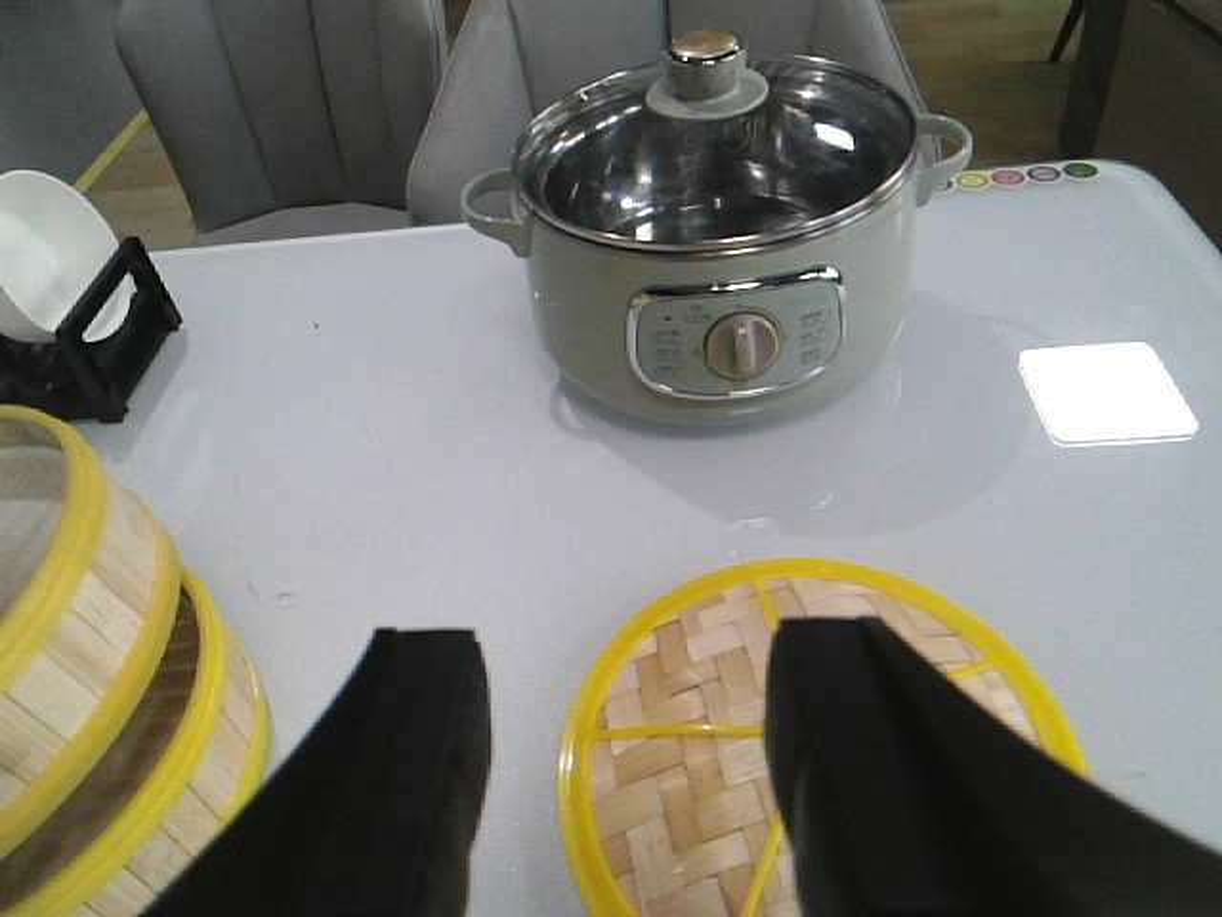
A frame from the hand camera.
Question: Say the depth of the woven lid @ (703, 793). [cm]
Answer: 38.5 centimetres

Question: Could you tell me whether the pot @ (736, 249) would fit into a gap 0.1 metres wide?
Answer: No

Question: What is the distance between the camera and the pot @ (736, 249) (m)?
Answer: 0.482 metres

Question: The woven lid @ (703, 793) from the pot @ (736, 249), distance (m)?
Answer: 0.262 metres

